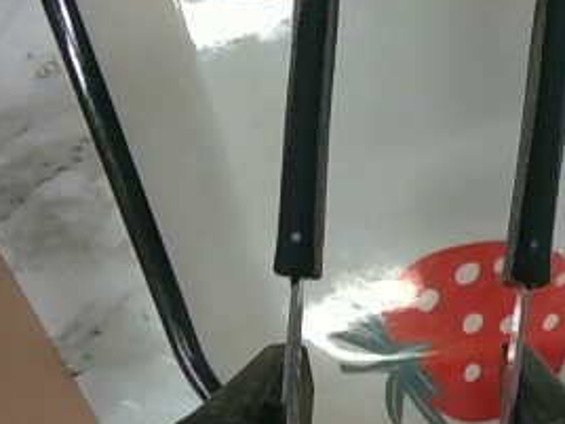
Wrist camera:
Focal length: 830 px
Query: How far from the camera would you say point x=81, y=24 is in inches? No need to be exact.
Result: The camera is 7 inches from point x=81, y=24.
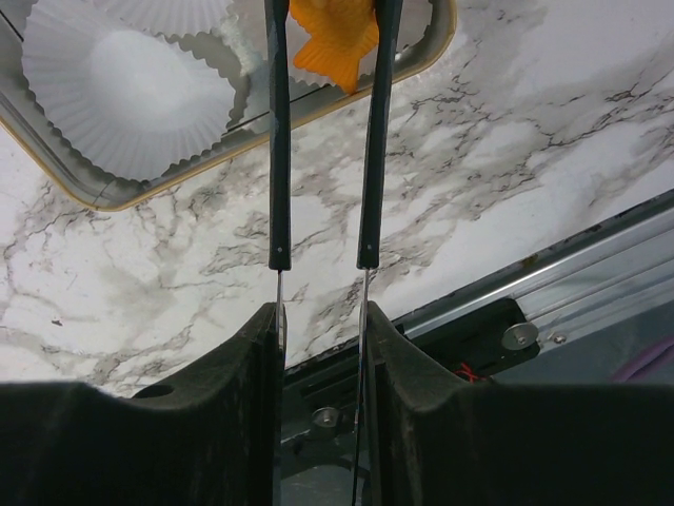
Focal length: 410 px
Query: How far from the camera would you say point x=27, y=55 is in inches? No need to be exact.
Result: The camera is 7 inches from point x=27, y=55.
